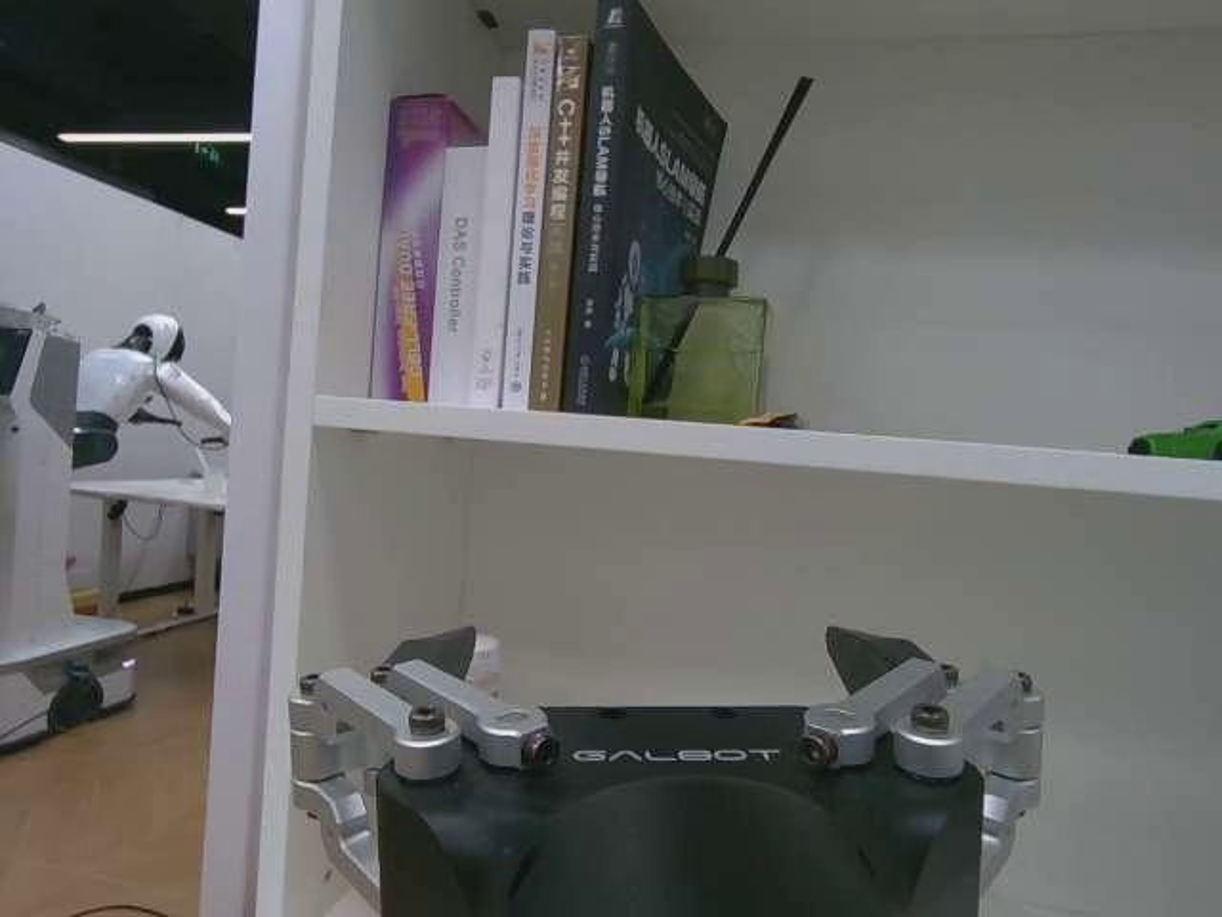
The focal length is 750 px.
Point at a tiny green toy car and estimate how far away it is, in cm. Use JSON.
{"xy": [1198, 440], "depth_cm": 38.9}
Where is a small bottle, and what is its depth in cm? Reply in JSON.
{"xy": [697, 342], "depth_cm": 50.1}
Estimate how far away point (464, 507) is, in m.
0.655
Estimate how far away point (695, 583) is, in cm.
62.1
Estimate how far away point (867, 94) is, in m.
0.586
